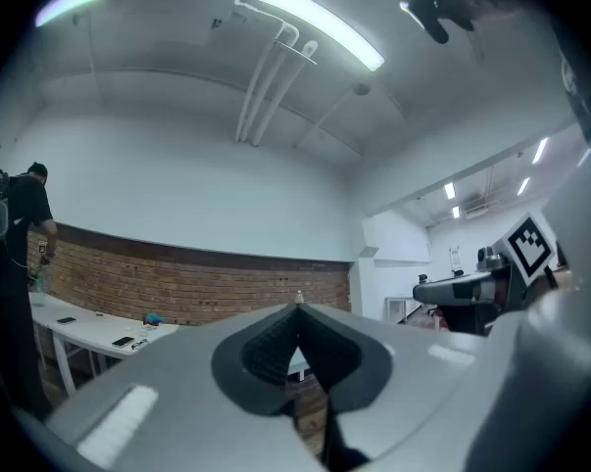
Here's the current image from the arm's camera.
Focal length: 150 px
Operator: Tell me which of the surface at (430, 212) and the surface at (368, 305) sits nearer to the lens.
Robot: The surface at (368, 305).
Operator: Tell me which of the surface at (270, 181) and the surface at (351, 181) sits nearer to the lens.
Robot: The surface at (270, 181).
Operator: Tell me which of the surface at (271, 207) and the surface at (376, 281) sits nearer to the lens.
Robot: The surface at (271, 207).
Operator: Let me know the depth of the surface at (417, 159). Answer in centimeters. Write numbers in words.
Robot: One hundred thirty-six centimetres.
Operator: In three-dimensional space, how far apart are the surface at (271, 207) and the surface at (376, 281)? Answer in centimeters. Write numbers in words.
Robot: Two hundred eight centimetres.
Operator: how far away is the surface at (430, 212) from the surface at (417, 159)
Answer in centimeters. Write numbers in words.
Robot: Three hundred seventy-two centimetres.
